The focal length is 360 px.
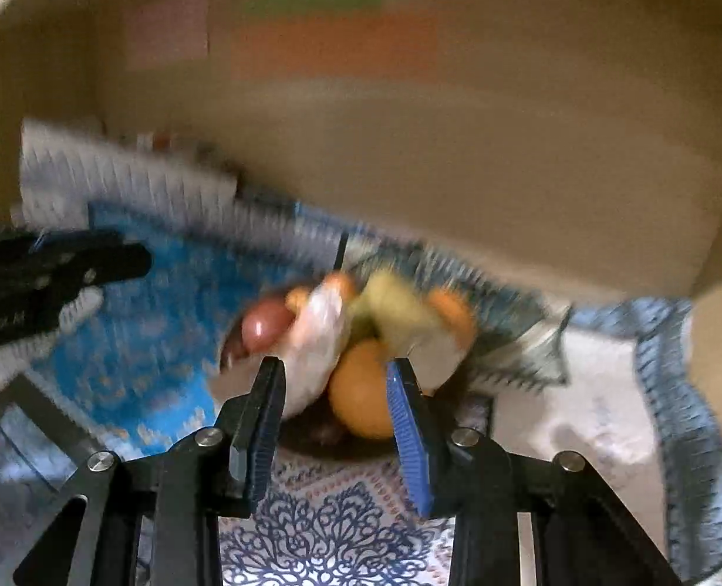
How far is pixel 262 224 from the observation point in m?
0.354

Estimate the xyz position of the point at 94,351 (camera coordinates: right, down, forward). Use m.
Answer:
(-0.251, 0.058, 0.274)

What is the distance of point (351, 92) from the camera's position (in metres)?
0.294

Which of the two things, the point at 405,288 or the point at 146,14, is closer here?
the point at 405,288

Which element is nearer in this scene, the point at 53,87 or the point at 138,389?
the point at 138,389

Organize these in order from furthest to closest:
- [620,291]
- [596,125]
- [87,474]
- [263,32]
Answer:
[620,291], [263,32], [596,125], [87,474]

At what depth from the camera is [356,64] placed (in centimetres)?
27.6

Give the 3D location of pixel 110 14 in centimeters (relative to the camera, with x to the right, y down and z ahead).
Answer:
(-32.1, -36.8, 28.2)

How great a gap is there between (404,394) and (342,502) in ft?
0.468

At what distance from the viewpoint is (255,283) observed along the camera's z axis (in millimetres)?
365

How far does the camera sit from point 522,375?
0.949 ft

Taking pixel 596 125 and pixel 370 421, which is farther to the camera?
pixel 596 125

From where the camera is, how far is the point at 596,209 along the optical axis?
0.910 ft

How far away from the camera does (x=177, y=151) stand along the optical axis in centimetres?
34.7

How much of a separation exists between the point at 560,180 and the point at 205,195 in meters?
0.325

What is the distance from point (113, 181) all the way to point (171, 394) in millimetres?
196

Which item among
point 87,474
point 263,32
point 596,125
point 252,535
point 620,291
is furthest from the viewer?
point 620,291

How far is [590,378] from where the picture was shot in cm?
28.4

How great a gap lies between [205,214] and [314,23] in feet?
0.684

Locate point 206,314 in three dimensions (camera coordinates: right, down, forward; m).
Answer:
(-0.145, 0.021, 0.320)

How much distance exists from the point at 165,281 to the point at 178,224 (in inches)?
3.01

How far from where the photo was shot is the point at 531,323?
0.336 metres

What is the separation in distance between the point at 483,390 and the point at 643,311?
0.644 ft
